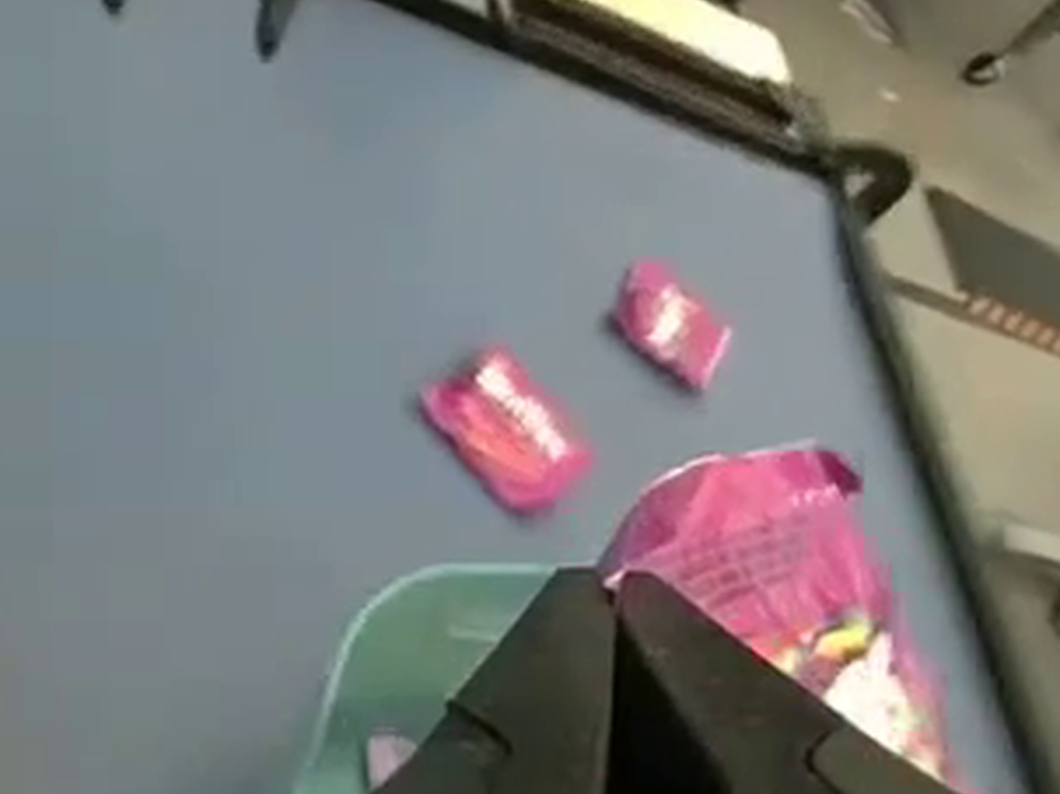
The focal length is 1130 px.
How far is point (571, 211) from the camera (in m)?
0.682
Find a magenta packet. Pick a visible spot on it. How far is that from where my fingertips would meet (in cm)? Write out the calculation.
Where the fingertips would meet: at (620, 605), depth ~ 10.9 cm
Magenta packet: at (505, 424), depth ~ 54.9 cm
Forward = object depth - fingertip depth = 54.9 - 10.9 = 44.0 cm
Right of the fingertips ~ -1.3 cm
Down from the fingertips ~ -1.2 cm
Total distance = sqrt(forward**2 + right**2 + down**2) = sqrt(44.0**2 + (-1.3)**2 + (-1.2)**2) = 44.0 cm
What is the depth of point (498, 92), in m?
0.711
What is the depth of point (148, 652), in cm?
40.5
